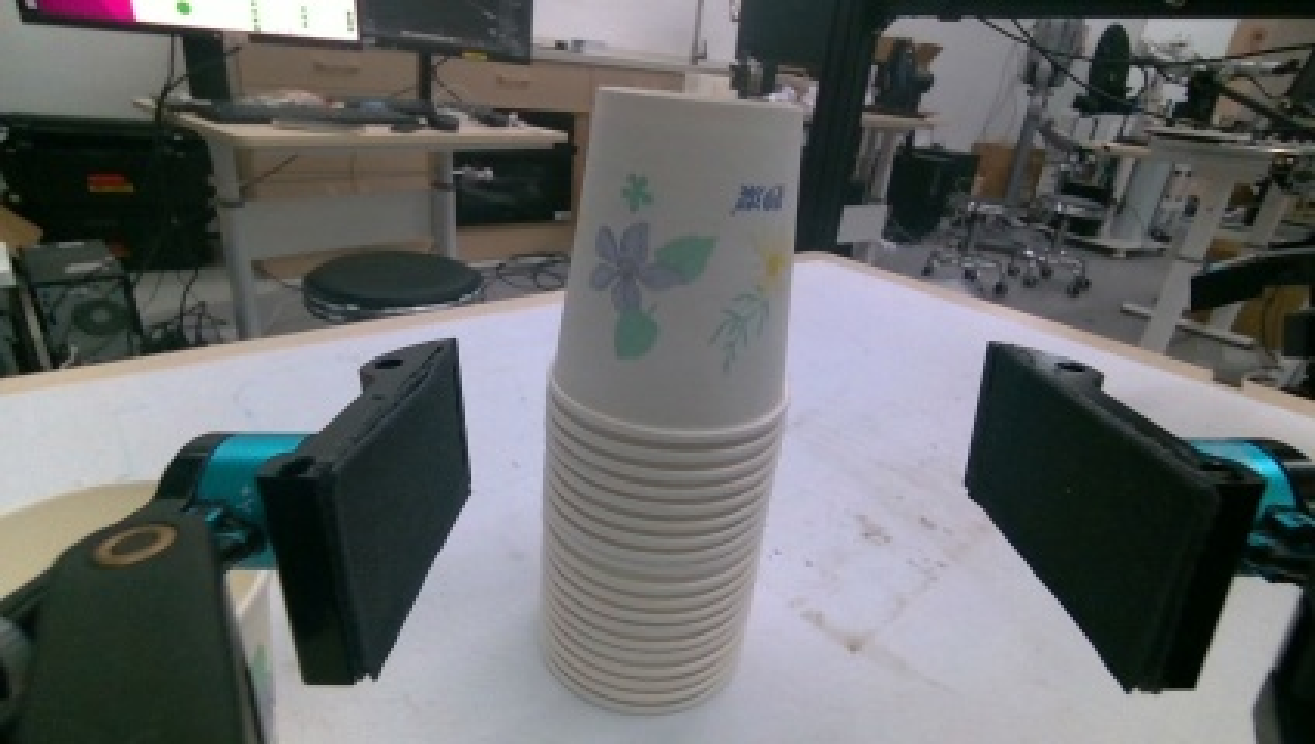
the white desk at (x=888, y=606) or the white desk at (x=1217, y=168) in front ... The white desk at (x=888, y=606)
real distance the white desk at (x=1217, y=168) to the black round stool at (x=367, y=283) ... 1664 millimeters
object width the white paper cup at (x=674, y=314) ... 56 millimeters
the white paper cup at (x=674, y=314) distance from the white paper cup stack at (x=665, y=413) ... 26 millimeters
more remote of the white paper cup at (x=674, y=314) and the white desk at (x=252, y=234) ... The white desk
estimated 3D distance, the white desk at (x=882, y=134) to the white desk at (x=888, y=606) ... 2797 millimeters
